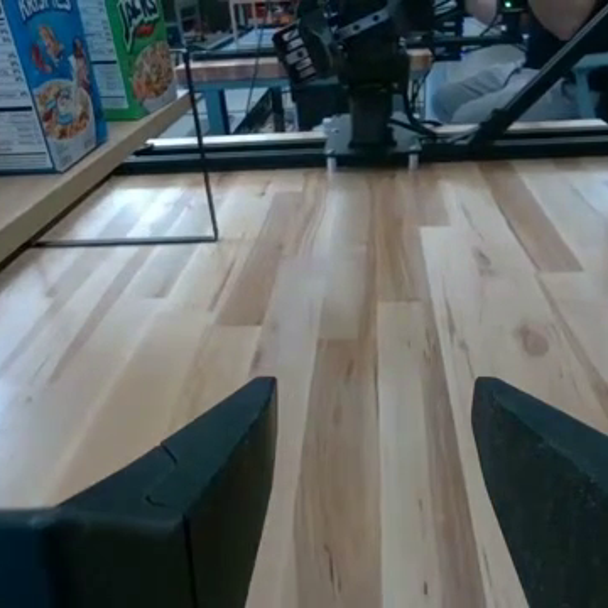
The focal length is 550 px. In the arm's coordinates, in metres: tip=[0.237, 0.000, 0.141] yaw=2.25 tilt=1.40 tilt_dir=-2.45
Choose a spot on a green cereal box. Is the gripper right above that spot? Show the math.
Green cereal box: at (117, 32)
Where the gripper would land: below the image
Error right in the image ≈ -0.151 m
Error up in the image ≈ 0.324 m
Image right, in the arm's axes = (cos(yaw), sin(yaw)) = (cos(2.25), sin(2.25)) = (-0.628, 0.778)
Image up, in the arm's axes = (-sin(yaw), cos(yaw)) = (-0.778, -0.628)
Move = error right × image right + error up × image up = -0.151 × (-0.628, 0.778) + 0.324 × (-0.778, -0.628) = (-0.157, -0.321) m
New position = tip + move = (0.237, 0.000) + (-0.157, -0.321) = (0.080, -0.321) m
Length of the move = √((-0.157)² + (-0.321)²) = 0.357 m
Lined up (within 0.02 m)? 0.357 ≥ 0.02, so no
